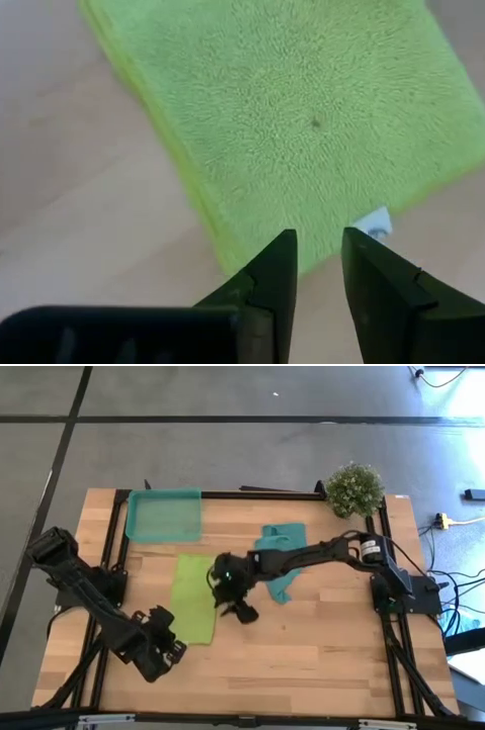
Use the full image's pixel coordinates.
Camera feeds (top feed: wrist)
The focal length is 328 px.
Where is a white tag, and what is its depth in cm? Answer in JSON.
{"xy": [374, 223], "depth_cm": 16.5}
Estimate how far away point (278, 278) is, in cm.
7.2
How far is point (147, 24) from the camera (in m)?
0.15
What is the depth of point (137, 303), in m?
0.15
